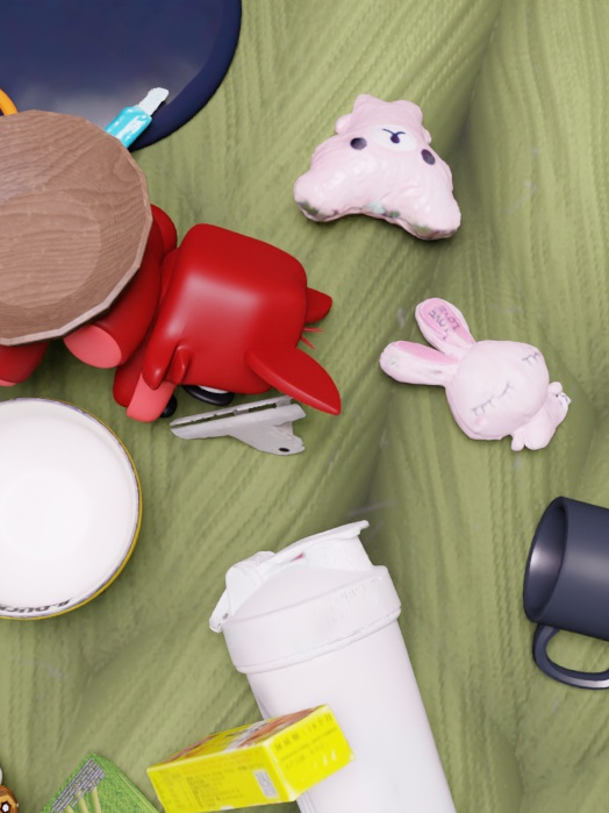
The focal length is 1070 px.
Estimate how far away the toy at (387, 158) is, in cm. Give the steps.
Edges: (293, 185), (453, 185)
Actual size ≈ 9.5 cm
Apparent size = 453 − 293 = 160 px
Depth = focal length × actual size ÷ apparent size = 1070 × 9.5 ÷ 160 = 63.5 cm
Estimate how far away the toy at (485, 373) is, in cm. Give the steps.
Edges: (415, 307), (564, 419)
Actual size ≈ 10.8 cm
Apparent size = √((564 − 415)² + (419 − 307)²) = 186 px
Depth = focal length × actual size ÷ apparent size = 1070 × 10.8 ÷ 186 = 62.1 cm
